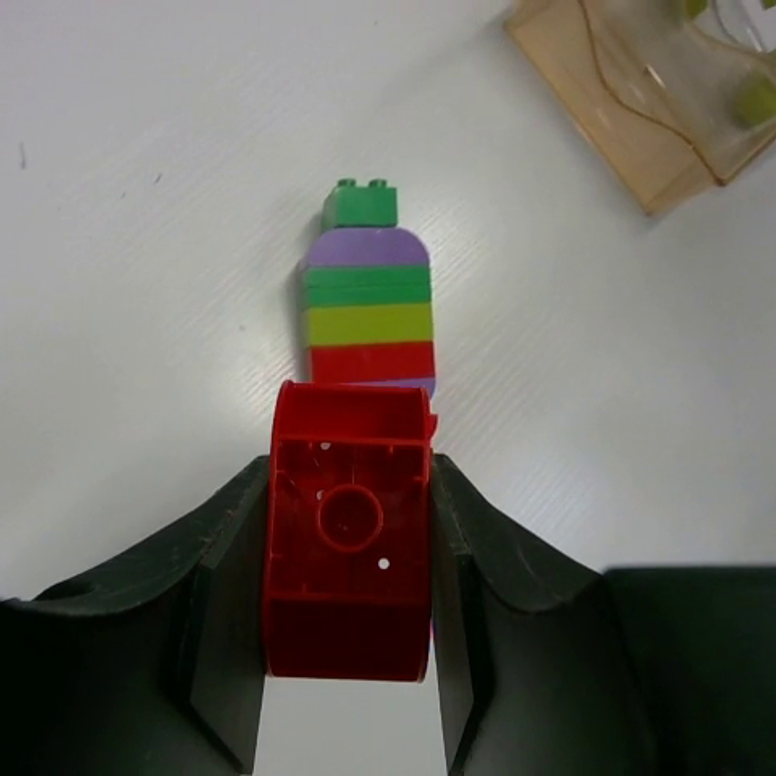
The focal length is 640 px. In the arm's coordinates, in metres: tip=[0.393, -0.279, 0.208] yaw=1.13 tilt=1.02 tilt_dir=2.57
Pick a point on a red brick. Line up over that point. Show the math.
Red brick: pixel (350, 550)
Where the gripper would land: (350, 467)
Offset right in the image ≈ -0.005 m
Offset up in the image ≈ -0.016 m
Image right, in the arm's axes = (cos(yaw), sin(yaw)) = (cos(1.13), sin(1.13)) = (0.427, 0.904)
Image up, in the arm's axes = (-sin(yaw), cos(yaw)) = (-0.904, 0.427)
Move = offset right × image right + offset up × image up = -0.005 × (0.427, 0.904) + (-0.016) × (-0.904, 0.427) = (0.012, -0.011) m
Target = tip + move = (0.393, -0.279) + (0.012, -0.011) = (0.405, -0.290) m
Distance to move = √(0.012² + (-0.011)²) = 0.016 m
Lined up already (within 0.02 m)? 0.016 < 0.02, so yes
